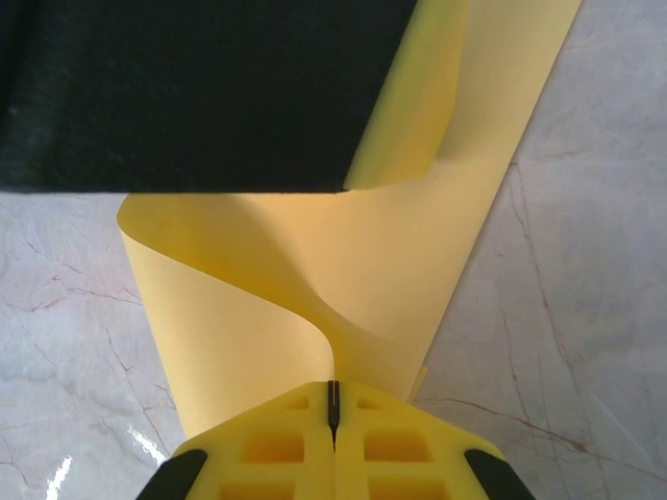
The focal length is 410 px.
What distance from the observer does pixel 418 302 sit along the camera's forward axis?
9.3cm

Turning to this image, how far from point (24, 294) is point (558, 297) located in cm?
18.7

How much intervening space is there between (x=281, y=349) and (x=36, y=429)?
0.122 metres

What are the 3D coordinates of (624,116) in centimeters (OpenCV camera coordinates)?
(5.7, -2.6, 7.7)

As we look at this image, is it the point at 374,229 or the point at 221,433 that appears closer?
the point at 221,433

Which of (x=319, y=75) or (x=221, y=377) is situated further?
(x=221, y=377)

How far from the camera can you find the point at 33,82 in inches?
1.41

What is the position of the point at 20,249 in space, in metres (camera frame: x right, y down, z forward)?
(-0.125, -0.001, 0.164)

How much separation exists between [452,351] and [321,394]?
0.031 meters

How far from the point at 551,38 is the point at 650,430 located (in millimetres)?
78

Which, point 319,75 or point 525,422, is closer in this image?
point 319,75

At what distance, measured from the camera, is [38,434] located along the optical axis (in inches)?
6.20

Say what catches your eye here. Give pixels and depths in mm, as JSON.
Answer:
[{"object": "sheet", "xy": [261, 302], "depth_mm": 110}]

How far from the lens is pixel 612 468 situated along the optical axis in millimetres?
78

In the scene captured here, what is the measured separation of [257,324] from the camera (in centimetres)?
11.0

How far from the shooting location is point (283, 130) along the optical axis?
4.6 cm

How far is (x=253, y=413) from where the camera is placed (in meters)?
0.075

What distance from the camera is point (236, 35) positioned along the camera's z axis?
0.041 meters
